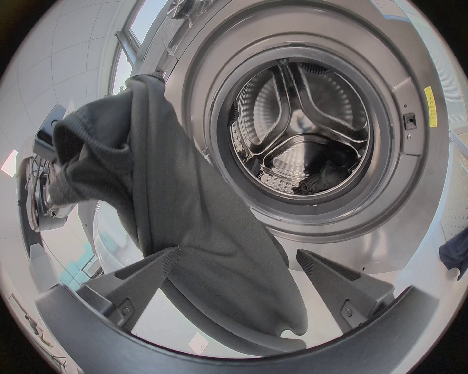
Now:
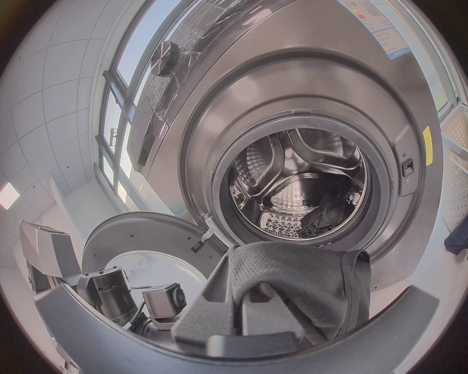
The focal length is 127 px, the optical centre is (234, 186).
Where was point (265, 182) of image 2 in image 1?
[269, 140]
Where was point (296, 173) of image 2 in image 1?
[301, 133]
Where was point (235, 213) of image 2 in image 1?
[233, 159]
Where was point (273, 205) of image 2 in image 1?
[274, 167]
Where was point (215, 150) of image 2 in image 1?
[217, 80]
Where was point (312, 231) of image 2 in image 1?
[307, 188]
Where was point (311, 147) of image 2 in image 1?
[321, 110]
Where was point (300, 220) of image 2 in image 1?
[299, 183]
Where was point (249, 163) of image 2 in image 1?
[255, 118]
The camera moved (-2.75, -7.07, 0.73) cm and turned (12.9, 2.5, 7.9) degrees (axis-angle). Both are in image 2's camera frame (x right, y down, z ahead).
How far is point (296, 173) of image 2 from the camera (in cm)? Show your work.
Same point in image 1: (301, 133)
Lens distortion: too large to triangulate
Depth ≈ 43.8 cm
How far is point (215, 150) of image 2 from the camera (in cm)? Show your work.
Same point in image 1: (217, 80)
Lens distortion: too large to triangulate
Depth ≈ 19.9 cm
